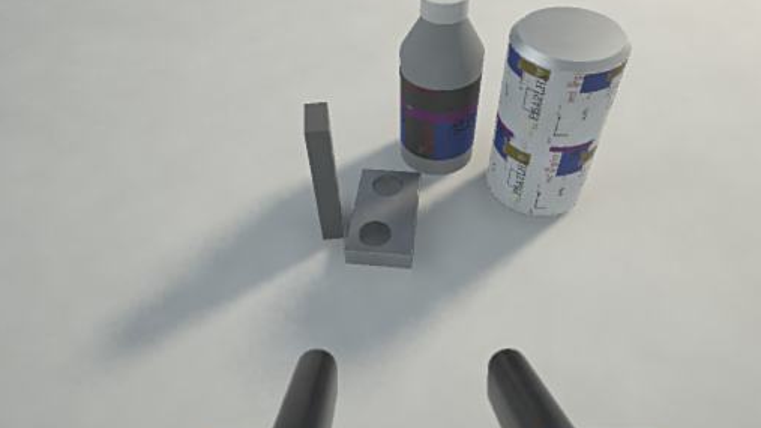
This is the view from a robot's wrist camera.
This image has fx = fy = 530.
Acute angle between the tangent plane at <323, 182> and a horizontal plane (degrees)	90
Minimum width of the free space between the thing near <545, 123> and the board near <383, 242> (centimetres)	4.7
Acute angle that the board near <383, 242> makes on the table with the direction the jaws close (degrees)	83
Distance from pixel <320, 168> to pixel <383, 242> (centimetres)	7.3
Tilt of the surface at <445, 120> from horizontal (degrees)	90
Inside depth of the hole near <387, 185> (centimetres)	0.4
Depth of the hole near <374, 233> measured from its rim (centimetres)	1.2
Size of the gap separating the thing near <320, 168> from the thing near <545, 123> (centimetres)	10.5
